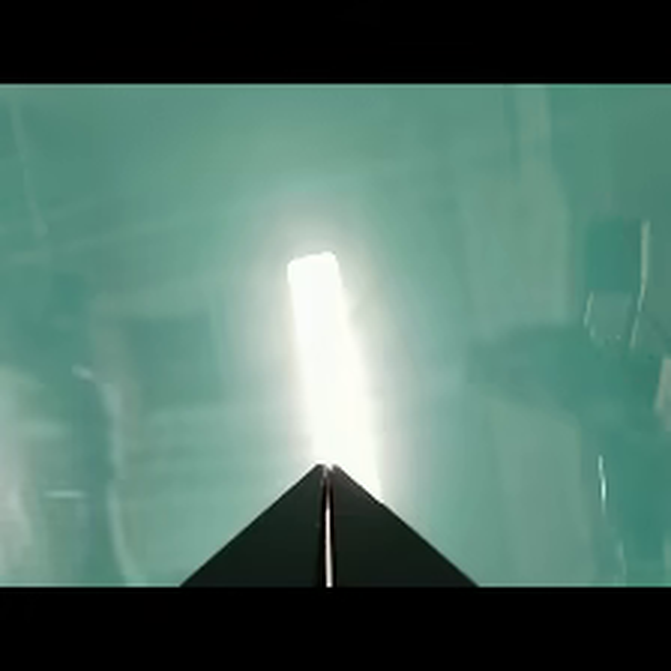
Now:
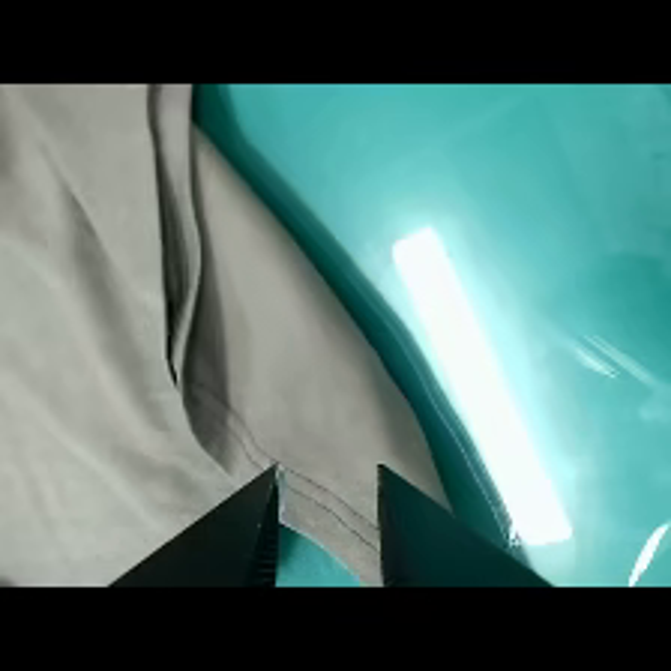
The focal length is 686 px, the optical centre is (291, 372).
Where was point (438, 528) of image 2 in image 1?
on the gripper
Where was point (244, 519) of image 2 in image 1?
on the gripper
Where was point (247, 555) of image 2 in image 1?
on the gripper
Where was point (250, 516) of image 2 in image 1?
on the gripper
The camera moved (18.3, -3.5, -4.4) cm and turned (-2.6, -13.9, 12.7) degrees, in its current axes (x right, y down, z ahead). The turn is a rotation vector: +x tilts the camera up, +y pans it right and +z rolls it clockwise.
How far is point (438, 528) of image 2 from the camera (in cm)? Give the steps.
Same point in image 1: it moves with the camera, so can't triangulate
Depth by eye ≈ 12.7 cm
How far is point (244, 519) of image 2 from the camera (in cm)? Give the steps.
Same point in image 1: it moves with the camera, so can't triangulate
Depth by eye ≈ 13.4 cm
